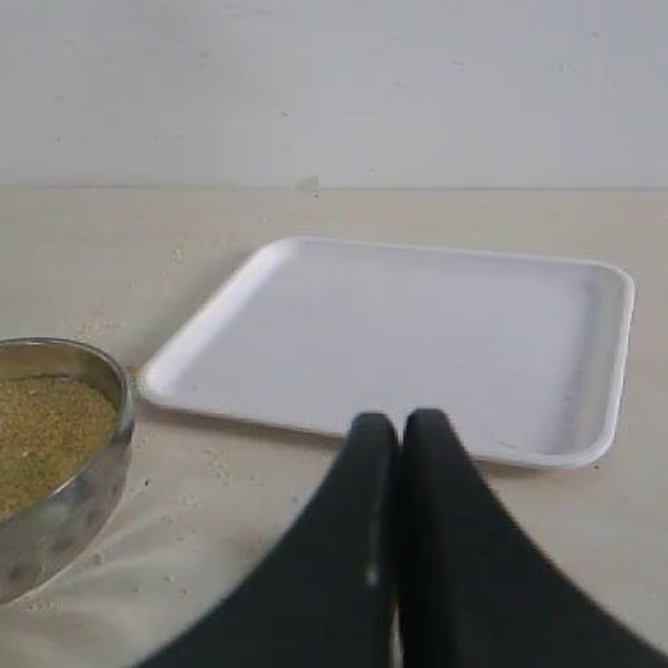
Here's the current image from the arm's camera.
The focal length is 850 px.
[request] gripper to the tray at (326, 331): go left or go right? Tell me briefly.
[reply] That's left.
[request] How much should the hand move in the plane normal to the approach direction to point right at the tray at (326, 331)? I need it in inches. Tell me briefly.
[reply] Shift 2 inches to the left and 6 inches down.
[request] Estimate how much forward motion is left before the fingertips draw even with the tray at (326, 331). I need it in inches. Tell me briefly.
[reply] About 15 inches.
